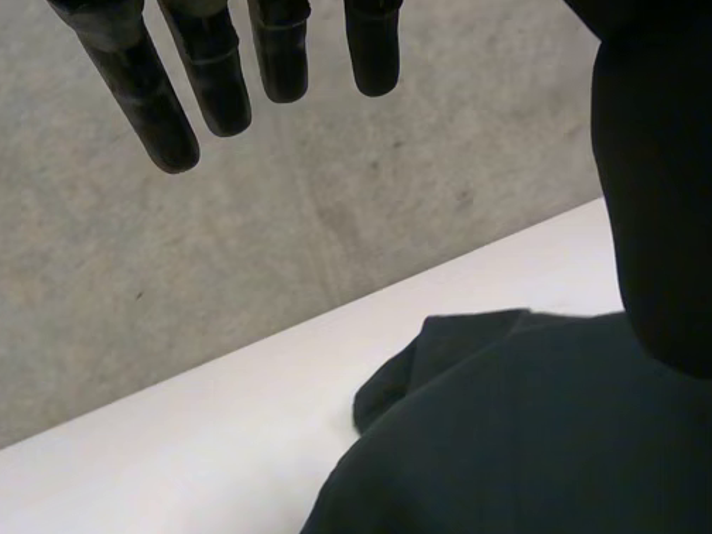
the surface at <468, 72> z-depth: 28 in
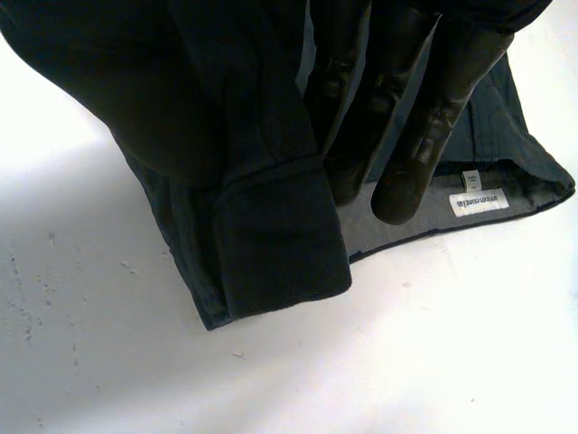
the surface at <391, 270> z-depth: 9 in
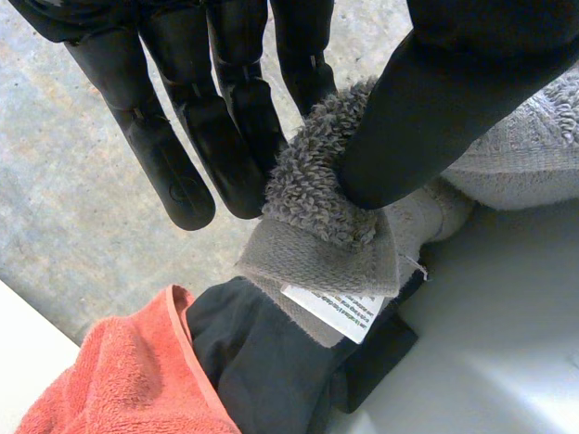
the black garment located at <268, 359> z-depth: 10 in
